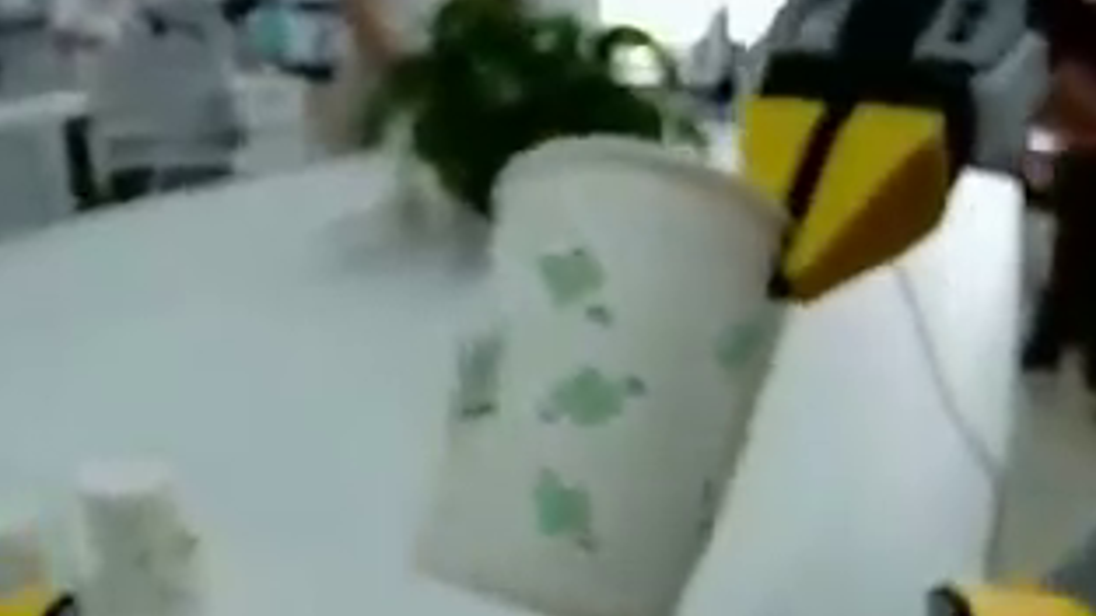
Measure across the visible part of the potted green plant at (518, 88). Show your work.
True span: about 30.7 cm
Opposite edges: (408, 127), (653, 42)
Apparent span = sqrt((653 - 408)^2 + (127 - 42)^2) = 259 px
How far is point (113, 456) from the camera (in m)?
0.484
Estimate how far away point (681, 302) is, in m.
0.129
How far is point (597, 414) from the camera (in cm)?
12.6
